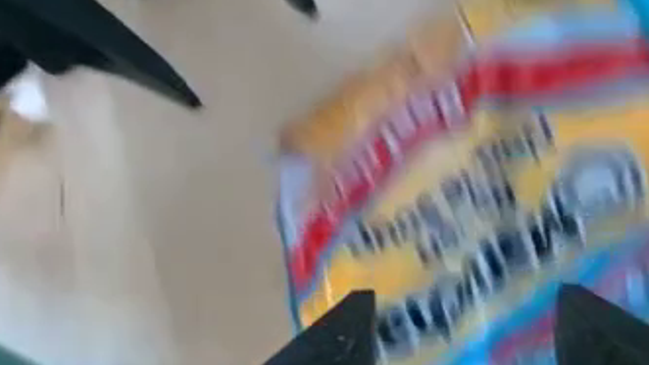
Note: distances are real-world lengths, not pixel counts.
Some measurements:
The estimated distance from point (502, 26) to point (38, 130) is 36.8 cm.
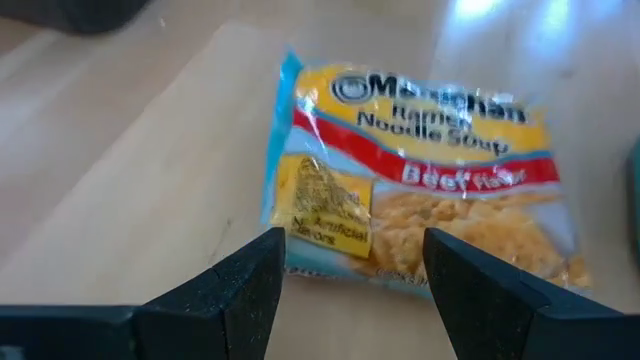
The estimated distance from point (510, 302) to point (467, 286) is 1.5 cm.
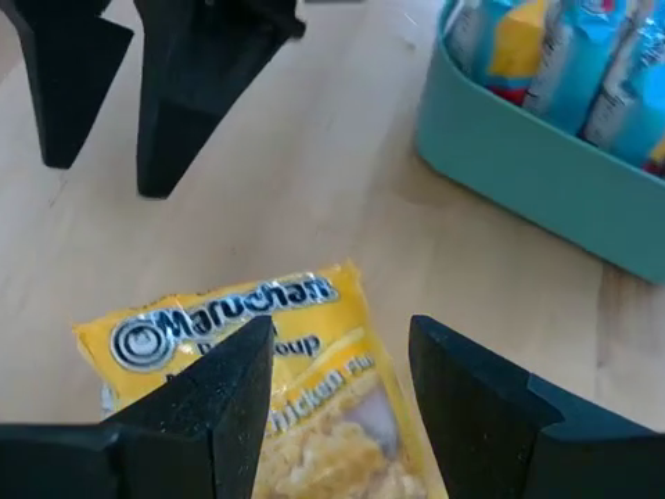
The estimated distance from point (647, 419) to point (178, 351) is 23.4 cm.
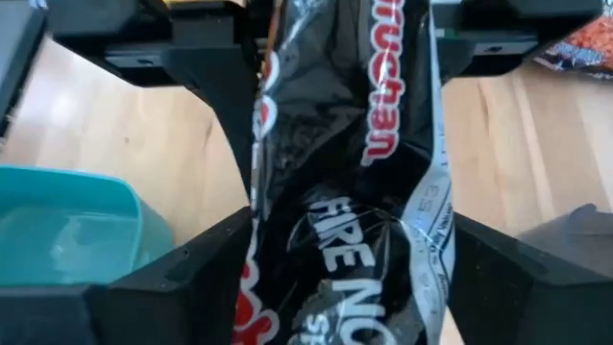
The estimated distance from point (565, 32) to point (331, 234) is 10.9 cm.
